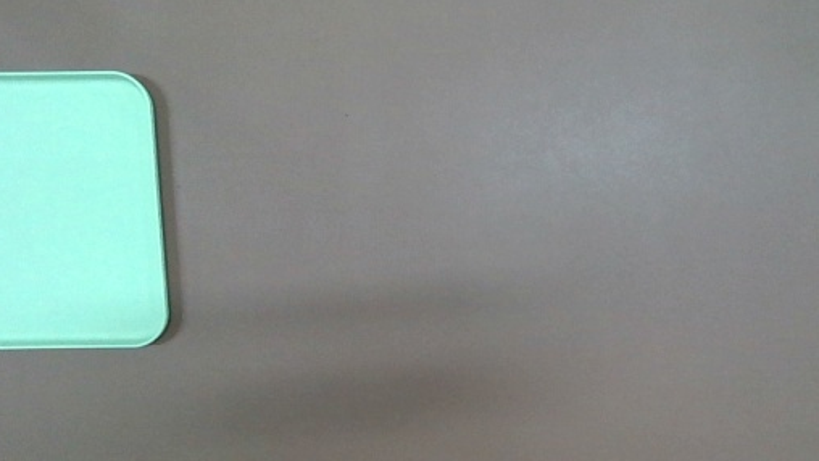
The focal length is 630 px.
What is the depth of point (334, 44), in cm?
58.8
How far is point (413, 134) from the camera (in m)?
0.60
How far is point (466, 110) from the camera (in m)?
0.59
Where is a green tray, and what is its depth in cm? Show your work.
Position in the image: (71, 228)
Endpoints: (74, 73), (74, 347)
Apparent span = 347 - 73 = 274 px
Actual span ≈ 26.7 cm
Depth = focal length * actual span / apparent span = 630 * 26.7 / 274 = 61.4 cm
